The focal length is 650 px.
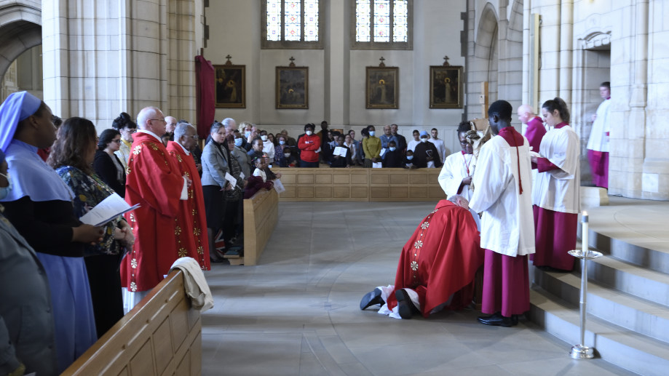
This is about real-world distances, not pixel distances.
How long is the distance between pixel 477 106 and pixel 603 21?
9354 mm

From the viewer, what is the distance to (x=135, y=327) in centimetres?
258

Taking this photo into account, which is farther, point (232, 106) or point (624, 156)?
point (232, 106)

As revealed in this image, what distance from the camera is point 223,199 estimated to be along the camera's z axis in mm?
7812

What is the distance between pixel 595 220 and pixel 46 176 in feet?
18.4

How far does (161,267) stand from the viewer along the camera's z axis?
480 centimetres

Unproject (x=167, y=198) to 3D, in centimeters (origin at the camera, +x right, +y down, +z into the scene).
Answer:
(-122, 7, 471)

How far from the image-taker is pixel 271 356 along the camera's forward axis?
173 inches

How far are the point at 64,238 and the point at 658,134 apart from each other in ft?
27.0

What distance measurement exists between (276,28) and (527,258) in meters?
16.8

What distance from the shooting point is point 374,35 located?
20.6 m

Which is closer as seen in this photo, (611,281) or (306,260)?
(611,281)

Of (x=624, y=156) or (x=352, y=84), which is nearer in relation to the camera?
(x=624, y=156)

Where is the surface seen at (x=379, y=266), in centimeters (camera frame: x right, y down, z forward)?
(51, 89, 734)

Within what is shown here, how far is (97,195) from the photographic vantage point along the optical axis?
3.50 m

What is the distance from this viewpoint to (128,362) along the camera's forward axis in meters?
2.41

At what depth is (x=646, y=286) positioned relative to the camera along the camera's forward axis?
4.71 meters

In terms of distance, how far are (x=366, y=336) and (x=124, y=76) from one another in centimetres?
654

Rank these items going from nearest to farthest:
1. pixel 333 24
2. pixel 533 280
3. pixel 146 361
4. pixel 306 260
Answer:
pixel 146 361 → pixel 533 280 → pixel 306 260 → pixel 333 24

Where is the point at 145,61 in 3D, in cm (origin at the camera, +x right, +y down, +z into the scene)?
(-289, -194, 991)

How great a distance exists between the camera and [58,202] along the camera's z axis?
284cm

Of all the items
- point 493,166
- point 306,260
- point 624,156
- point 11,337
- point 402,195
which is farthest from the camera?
point 402,195

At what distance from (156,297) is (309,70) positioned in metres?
17.8
